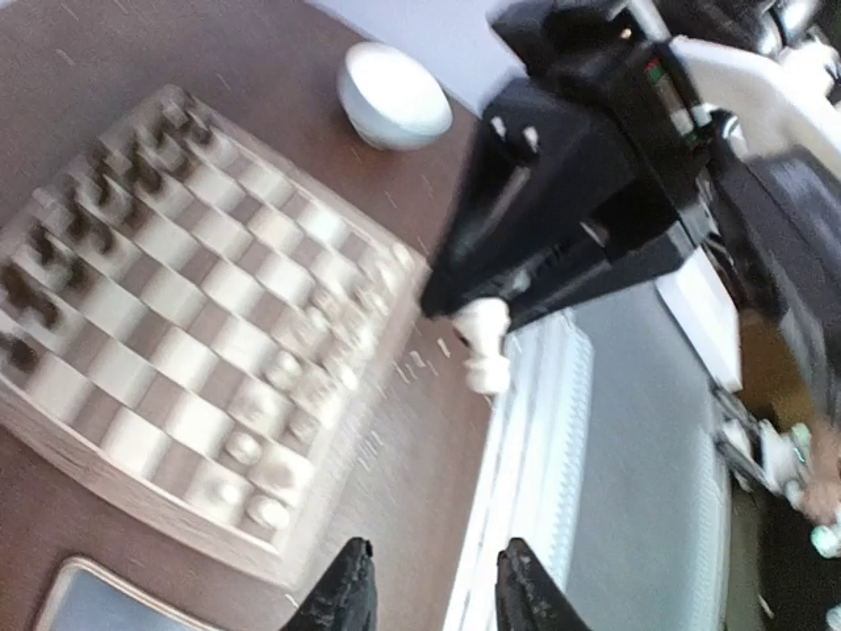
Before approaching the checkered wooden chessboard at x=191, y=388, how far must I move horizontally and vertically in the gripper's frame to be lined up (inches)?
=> left: 5.9, then down: 1.9
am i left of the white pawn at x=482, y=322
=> Yes
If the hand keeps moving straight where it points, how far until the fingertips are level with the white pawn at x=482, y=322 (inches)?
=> 2.3
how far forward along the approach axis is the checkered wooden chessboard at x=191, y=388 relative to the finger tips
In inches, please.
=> 5.6
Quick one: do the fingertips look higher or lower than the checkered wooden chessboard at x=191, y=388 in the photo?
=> Lower
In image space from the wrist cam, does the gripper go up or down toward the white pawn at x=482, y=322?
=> up
